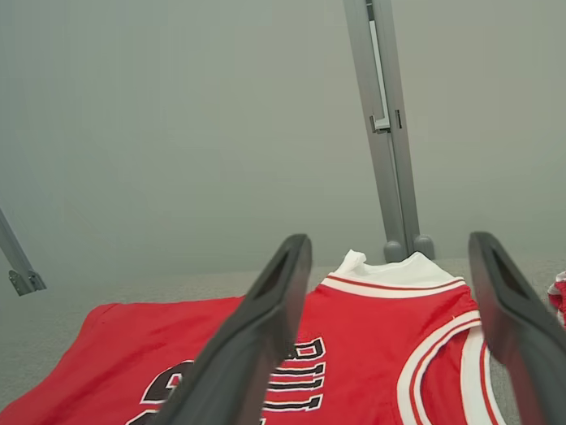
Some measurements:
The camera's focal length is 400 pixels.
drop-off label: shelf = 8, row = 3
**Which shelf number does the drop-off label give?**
The label gives shelf 8.

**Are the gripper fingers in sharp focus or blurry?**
The gripper fingers look blurry.

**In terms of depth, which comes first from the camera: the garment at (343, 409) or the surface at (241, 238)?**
garment at (343, 409)

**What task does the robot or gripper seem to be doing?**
It seems to be handling clothes laid on a surface, perhaps to fold or arrange them.

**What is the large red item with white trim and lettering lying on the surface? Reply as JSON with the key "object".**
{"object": "sports jersey"}

